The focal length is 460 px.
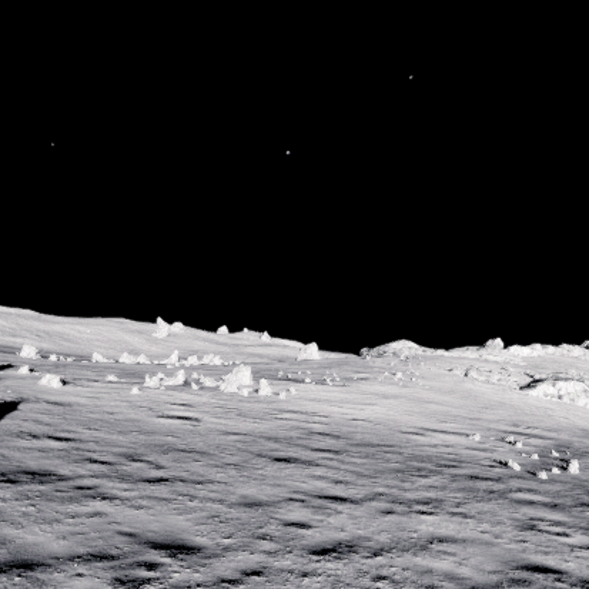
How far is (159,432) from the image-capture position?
13894 millimetres

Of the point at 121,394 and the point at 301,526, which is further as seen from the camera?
the point at 121,394

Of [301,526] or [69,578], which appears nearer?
[69,578]

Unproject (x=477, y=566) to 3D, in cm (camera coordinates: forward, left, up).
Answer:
(676, -286, -431)

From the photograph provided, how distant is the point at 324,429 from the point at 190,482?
9124 millimetres

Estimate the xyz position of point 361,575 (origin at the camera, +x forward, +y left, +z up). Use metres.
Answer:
(6.01, -0.93, -3.93)

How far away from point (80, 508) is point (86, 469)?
7.51 feet

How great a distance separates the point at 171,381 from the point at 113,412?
908cm

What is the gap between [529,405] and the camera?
37.0 meters

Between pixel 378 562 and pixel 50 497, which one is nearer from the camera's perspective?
pixel 378 562

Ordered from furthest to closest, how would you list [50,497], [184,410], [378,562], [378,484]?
[184,410]
[378,484]
[50,497]
[378,562]

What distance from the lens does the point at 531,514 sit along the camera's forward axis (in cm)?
1001

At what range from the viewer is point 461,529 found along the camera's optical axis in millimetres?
8395

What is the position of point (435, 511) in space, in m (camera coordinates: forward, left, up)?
(9.39, -3.04, -4.73)

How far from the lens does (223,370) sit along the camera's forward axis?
1428 inches

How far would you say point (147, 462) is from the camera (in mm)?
10416

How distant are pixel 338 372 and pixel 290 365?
5.83m

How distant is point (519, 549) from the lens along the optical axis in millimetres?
7723

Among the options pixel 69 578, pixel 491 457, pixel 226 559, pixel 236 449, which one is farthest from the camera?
pixel 491 457

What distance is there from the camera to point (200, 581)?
17.6 ft

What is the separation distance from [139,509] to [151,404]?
12287 mm

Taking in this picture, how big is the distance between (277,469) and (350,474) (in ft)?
6.50

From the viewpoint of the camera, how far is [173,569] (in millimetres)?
5558
